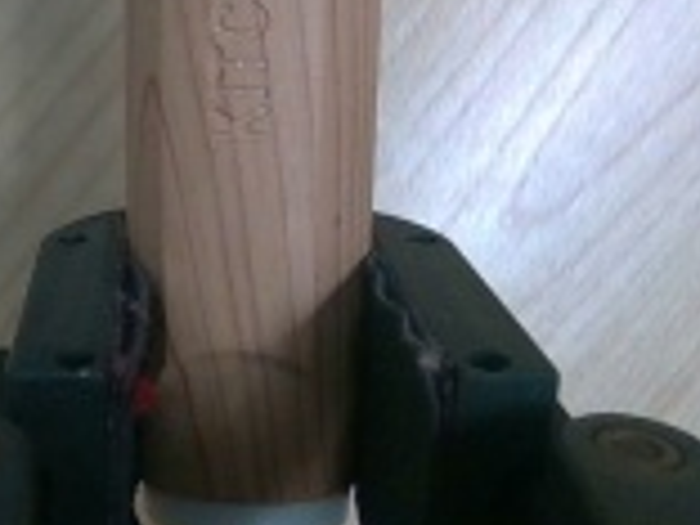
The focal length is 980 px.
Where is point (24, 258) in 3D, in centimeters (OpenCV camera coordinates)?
(-4.3, -0.1, 12.4)

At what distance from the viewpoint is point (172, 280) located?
0.09 metres

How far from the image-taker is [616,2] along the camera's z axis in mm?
144

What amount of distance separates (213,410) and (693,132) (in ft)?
0.29

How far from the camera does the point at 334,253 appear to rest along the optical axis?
0.305 ft

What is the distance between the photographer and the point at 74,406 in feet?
0.24

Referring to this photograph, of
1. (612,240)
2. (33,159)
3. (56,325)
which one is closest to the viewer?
(56,325)

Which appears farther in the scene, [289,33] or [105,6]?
[105,6]

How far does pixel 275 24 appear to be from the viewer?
8.7 centimetres

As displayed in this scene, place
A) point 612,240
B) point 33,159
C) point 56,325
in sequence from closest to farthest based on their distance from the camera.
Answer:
point 56,325 < point 33,159 < point 612,240

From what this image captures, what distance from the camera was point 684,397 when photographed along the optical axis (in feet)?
0.49

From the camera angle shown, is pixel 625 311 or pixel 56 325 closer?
pixel 56 325

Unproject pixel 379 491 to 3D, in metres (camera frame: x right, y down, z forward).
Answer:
(0.002, 0.021, 0.091)

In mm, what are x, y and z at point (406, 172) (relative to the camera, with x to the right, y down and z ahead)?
(7, -12, 137)

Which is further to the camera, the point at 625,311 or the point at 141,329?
the point at 625,311

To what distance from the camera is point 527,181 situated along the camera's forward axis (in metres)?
0.14

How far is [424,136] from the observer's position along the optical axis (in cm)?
13.7

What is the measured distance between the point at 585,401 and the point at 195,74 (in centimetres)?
8.3

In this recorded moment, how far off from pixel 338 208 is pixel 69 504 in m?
0.04

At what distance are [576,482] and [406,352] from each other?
1.7cm

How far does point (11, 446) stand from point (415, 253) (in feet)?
0.15

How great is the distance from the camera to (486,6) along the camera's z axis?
0.14 meters

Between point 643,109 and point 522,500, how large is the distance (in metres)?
0.08
